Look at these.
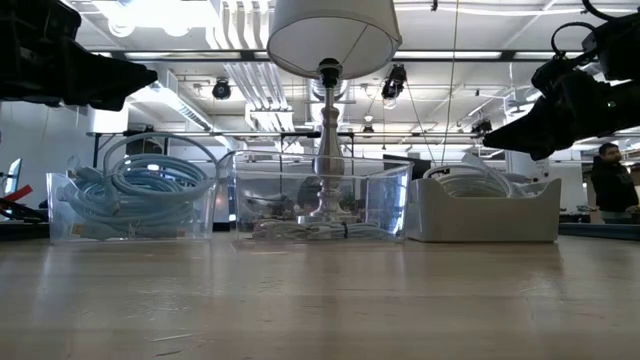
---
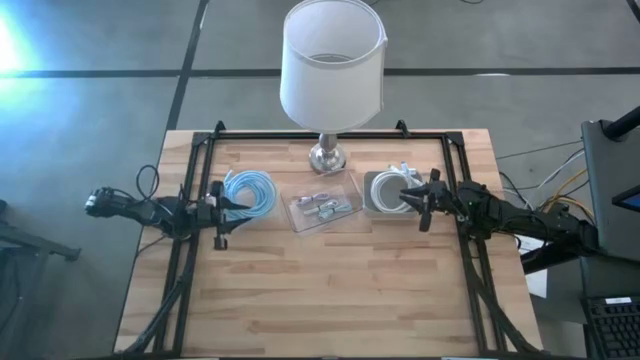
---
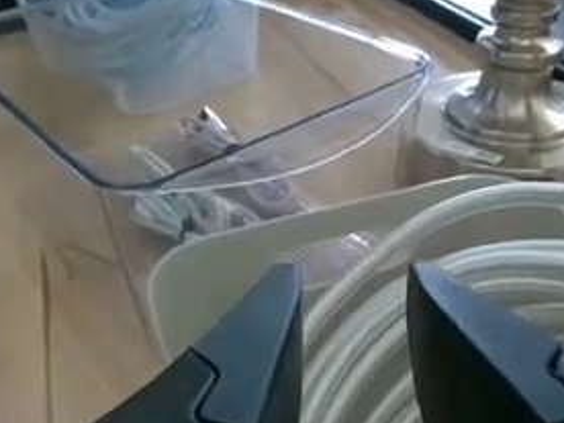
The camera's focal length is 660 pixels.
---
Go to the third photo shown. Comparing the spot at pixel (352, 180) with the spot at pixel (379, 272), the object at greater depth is the spot at pixel (352, 180).
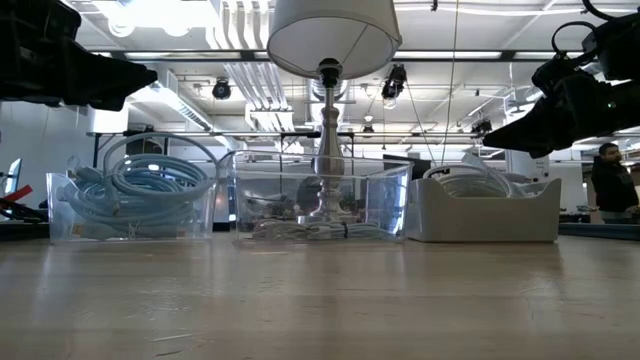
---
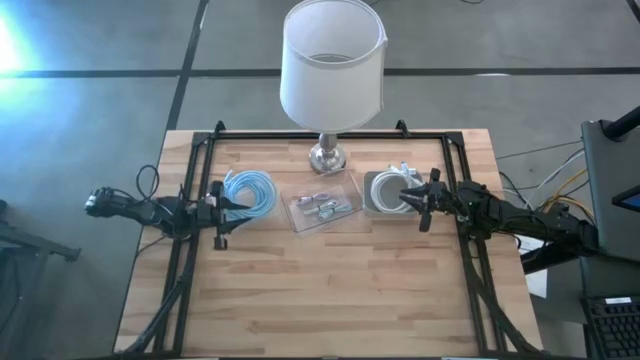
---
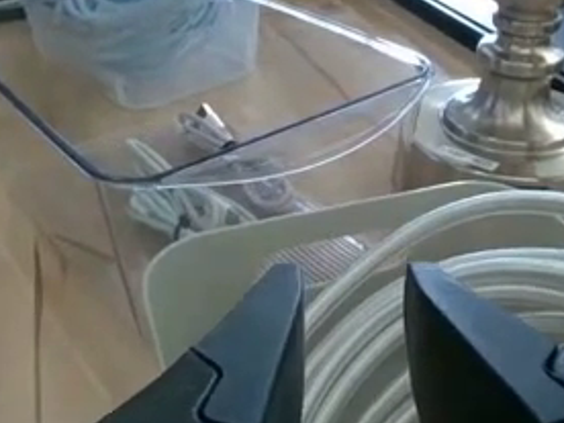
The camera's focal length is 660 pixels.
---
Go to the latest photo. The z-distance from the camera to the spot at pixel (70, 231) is 36.3 cm.
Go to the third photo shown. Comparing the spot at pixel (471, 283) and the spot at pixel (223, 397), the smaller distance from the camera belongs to the spot at pixel (223, 397).
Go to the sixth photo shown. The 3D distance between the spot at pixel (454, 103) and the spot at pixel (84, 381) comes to 25.2 cm.
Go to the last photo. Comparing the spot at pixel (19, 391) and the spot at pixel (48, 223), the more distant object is the spot at pixel (48, 223).
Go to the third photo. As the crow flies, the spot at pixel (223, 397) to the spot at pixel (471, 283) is 14.0 cm.
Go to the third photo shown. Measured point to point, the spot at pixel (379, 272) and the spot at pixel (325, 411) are 4.5 cm apart.
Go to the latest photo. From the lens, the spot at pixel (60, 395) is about 27.1 cm away.
